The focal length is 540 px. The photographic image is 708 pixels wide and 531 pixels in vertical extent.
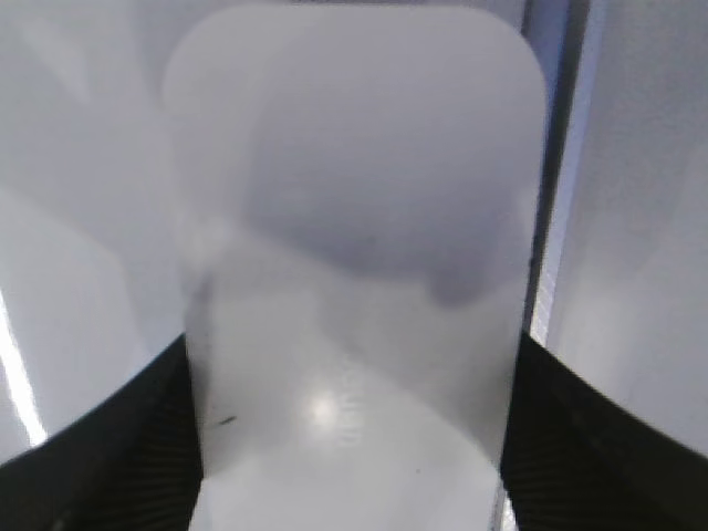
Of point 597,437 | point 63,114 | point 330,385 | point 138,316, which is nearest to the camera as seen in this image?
point 597,437

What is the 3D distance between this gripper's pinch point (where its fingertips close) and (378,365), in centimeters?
2.3

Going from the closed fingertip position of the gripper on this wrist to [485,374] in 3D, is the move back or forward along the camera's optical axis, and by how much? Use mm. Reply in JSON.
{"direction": "back", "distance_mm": 20}

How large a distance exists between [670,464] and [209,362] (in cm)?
7.4

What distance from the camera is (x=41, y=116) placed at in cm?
12.9

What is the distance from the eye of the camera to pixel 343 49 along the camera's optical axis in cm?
8.2

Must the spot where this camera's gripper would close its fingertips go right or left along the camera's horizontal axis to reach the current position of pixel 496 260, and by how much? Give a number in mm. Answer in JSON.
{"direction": "right", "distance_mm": 25}

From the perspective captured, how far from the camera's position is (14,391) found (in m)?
0.16

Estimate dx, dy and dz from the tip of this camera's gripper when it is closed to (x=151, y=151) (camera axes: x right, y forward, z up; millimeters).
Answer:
(-49, 13, 49)

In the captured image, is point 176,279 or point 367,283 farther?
point 176,279

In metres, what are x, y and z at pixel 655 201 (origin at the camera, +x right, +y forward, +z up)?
(0.085, 0.156, 0.012)

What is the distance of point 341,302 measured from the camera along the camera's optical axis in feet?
0.31

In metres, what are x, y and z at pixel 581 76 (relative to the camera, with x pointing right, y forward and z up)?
(0.056, 0.137, 0.042)

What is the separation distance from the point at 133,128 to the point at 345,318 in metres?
0.07

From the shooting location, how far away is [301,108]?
8.5 centimetres

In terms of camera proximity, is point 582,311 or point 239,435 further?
point 582,311

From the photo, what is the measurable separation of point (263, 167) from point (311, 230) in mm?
13

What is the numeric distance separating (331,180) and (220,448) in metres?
0.06

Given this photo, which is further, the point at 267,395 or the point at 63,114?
the point at 63,114

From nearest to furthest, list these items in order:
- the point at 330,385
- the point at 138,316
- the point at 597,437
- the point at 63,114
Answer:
1. the point at 597,437
2. the point at 330,385
3. the point at 63,114
4. the point at 138,316

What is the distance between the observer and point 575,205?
0.507ft

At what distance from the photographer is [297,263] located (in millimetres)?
93

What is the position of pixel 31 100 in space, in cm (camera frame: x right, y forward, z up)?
(-7.5, 12.7, 3.4)

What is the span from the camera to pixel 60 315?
0.495 ft

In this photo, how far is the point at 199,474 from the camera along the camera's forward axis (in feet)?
0.34

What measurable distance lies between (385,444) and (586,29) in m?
0.11
